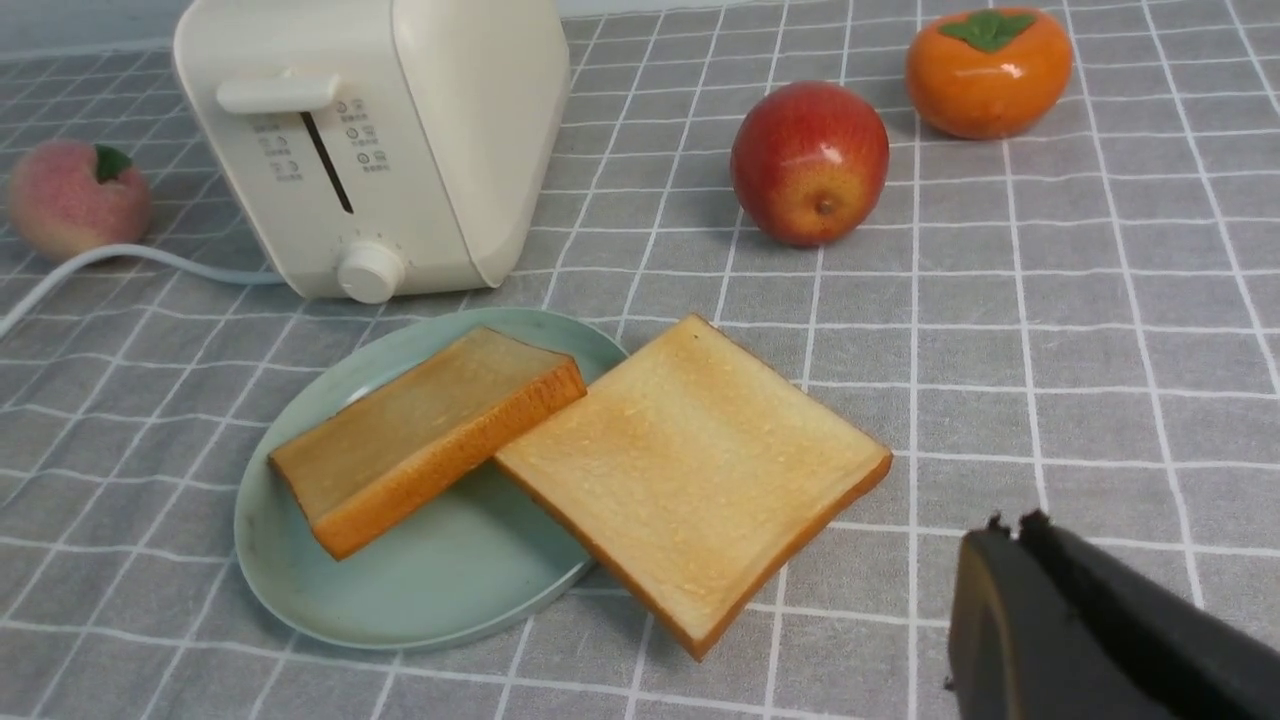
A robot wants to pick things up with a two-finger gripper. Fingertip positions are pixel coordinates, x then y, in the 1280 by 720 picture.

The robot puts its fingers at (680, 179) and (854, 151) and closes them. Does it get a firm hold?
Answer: No

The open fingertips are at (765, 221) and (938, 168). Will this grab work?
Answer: No

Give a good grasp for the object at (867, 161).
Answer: [[728, 185], [893, 135]]

